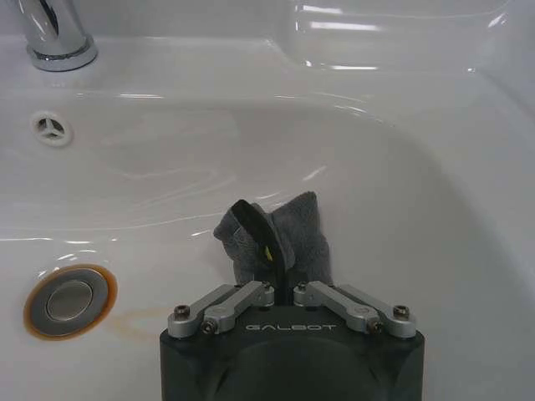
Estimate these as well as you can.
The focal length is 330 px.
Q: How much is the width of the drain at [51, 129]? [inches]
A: Maybe 1.1 inches.
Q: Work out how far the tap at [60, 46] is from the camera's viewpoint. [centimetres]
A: Its depth is about 25.3 centimetres.
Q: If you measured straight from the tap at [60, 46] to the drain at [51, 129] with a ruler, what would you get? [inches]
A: Looks like 2.6 inches.
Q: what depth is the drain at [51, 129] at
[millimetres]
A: 249 millimetres, roughly.
